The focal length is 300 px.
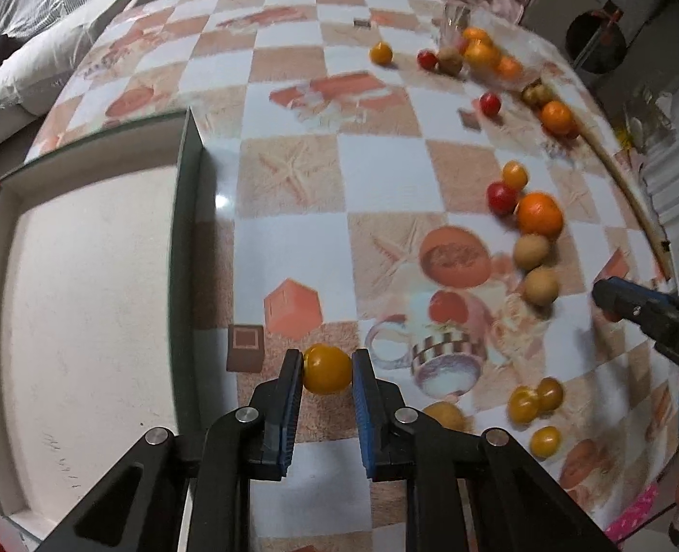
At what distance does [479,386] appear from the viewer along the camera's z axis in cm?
15.5

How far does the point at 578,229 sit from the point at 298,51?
30.1 cm

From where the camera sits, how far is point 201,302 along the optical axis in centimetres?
15.0

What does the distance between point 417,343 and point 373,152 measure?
0.415ft

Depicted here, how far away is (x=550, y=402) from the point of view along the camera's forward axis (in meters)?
0.14

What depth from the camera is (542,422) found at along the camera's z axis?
5.99 inches

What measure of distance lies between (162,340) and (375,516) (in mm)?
156

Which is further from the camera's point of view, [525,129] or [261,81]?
[525,129]

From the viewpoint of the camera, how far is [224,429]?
2.75 inches

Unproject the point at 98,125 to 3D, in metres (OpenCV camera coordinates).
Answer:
(-0.215, -0.138, 0.176)

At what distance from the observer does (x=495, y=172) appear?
20.2cm

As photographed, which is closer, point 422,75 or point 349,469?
point 349,469

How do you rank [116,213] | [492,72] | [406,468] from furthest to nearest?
[492,72] → [116,213] → [406,468]

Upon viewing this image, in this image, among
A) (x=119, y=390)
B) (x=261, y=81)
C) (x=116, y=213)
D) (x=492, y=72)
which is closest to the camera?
(x=119, y=390)

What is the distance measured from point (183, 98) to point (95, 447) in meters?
0.26

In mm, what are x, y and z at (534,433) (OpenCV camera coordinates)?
(130, 102, 145)

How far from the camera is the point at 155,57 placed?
0.676 ft

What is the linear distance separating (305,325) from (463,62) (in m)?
0.29

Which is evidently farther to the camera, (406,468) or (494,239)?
(494,239)

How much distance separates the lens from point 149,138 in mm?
157

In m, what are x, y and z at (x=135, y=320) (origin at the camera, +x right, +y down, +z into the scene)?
(-0.115, 0.025, 0.139)

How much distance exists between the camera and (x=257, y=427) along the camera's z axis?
0.07 meters

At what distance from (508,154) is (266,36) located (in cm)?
25.8
